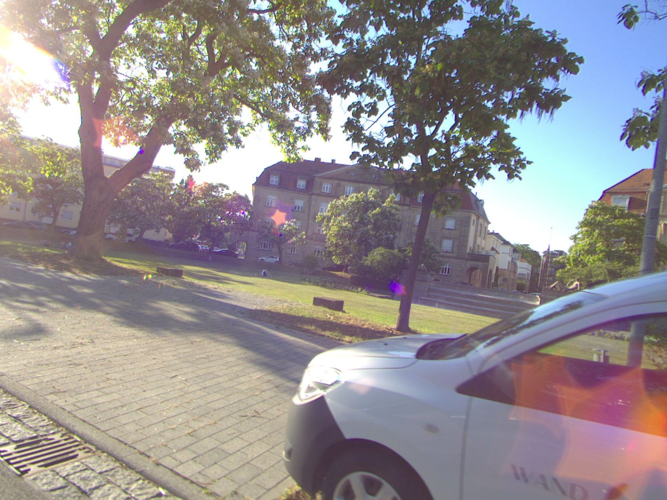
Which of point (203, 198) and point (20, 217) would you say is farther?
point (20, 217)

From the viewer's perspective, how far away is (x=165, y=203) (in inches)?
2281

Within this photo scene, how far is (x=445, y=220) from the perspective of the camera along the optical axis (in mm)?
10096

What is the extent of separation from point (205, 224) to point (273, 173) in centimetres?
2479

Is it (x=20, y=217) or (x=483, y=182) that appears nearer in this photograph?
(x=483, y=182)

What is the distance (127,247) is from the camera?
5554 centimetres

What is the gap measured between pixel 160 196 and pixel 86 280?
159 ft

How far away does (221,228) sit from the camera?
2202 inches

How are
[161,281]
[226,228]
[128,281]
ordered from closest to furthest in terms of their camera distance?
[128,281]
[161,281]
[226,228]

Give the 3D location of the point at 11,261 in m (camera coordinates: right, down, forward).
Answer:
(-10.44, 0.35, 12.95)

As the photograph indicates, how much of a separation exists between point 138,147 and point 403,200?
8.95 metres

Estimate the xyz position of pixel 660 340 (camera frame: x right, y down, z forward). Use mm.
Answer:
(1250, 335, 1615)

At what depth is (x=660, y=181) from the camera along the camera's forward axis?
527 centimetres

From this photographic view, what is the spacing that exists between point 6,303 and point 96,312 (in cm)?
156

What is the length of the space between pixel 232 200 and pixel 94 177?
4568 cm

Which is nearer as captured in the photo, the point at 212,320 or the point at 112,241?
the point at 212,320

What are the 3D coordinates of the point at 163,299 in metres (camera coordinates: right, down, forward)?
(-3.94, 1.11, 9.39)

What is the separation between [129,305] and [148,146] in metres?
7.91

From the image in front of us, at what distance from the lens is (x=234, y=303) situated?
1007 cm

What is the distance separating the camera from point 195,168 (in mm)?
13683

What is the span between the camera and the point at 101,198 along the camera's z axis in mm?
13725

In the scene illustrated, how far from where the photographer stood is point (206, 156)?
697 inches

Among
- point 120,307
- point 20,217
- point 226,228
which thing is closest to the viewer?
point 120,307
